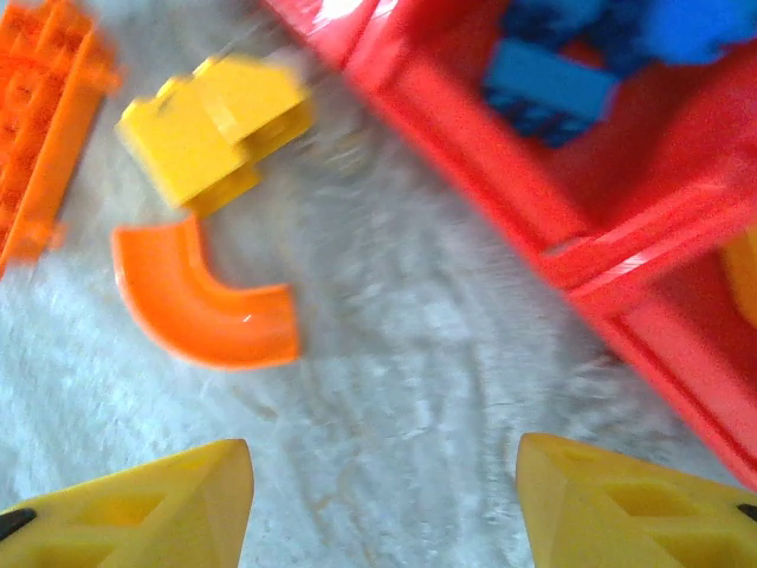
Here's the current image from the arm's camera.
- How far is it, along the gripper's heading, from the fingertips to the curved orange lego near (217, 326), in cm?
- 9.3 cm
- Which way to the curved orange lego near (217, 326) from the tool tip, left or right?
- left
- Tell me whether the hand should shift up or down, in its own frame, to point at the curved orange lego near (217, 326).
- down
